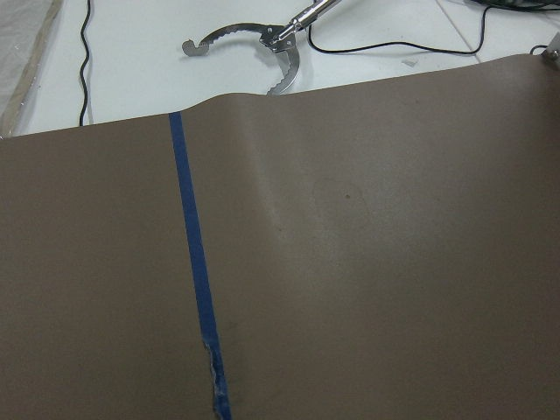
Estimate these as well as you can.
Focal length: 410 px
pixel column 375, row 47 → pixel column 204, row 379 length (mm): 497
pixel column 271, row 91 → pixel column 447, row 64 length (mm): 252
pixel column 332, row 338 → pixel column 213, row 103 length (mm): 222
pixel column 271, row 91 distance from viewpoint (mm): 508
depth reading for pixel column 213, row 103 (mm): 360
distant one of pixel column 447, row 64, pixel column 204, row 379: pixel column 447, row 64
